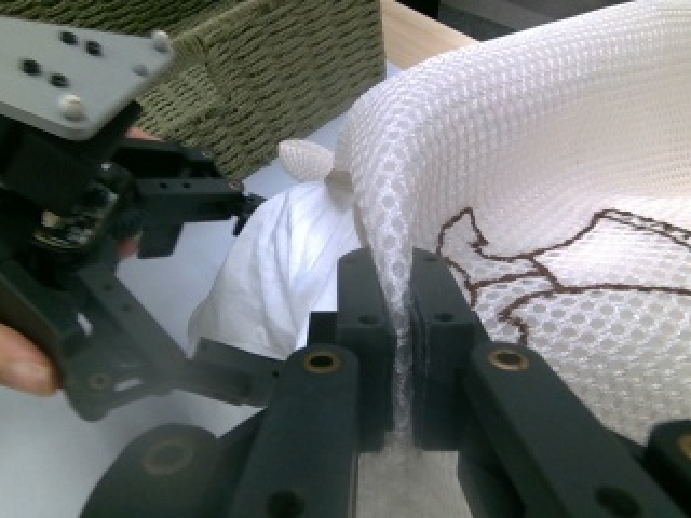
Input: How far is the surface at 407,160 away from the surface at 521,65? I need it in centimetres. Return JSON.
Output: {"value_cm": 8}
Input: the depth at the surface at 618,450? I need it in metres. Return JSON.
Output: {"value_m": 0.05}
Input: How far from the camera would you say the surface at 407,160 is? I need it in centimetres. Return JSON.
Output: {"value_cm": 12}
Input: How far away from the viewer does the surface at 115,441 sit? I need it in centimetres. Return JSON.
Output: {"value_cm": 28}
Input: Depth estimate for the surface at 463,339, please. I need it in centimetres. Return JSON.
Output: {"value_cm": 8}
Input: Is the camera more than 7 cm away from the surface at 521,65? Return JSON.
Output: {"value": true}
